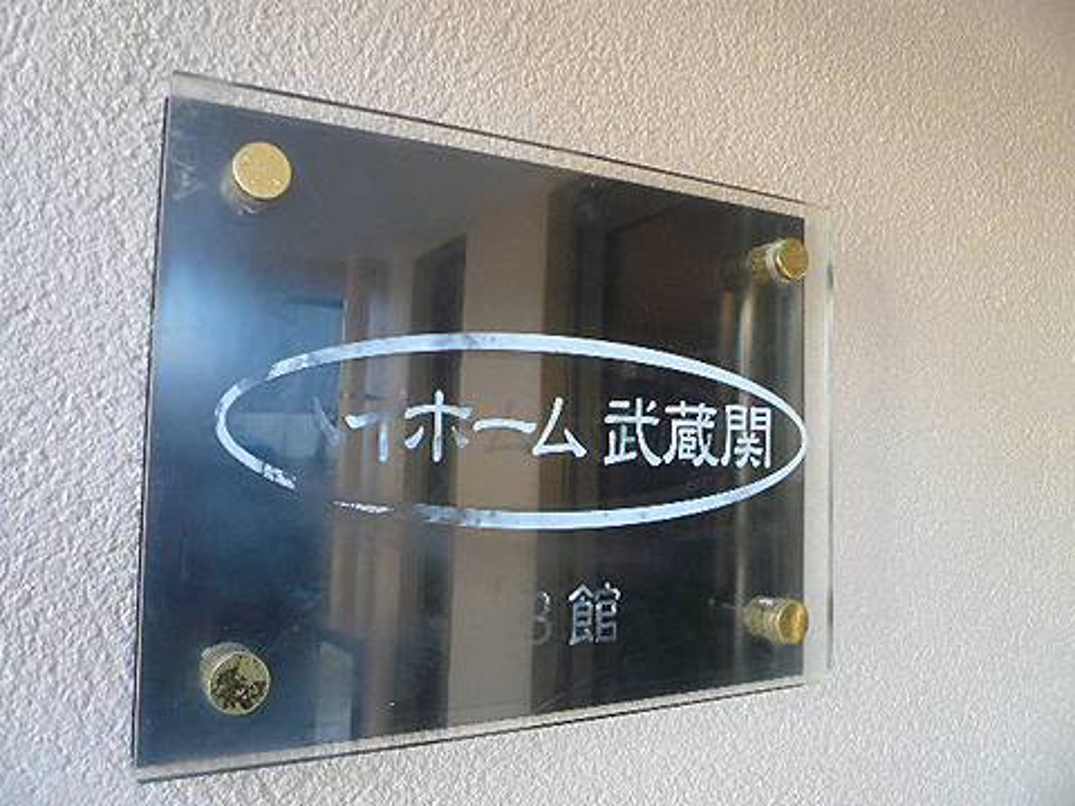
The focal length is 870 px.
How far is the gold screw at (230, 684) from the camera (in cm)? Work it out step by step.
Edge pixels: (235, 643), (235, 716)
Actual size: about 3.1 cm
Size in pixels = 716 - 643 = 73 px
Depth = focal length * actual size / size in pixels = 870 * 3.1 / 73 = 36.9 cm
